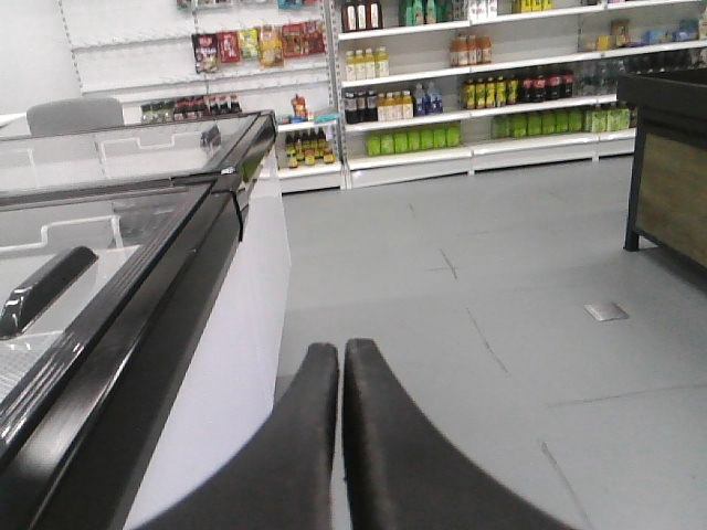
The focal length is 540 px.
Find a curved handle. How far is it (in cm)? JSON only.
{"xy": [30, 298], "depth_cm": 47.7}
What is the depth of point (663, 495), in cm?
124.7
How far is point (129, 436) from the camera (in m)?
0.368
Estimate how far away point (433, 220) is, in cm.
315.4
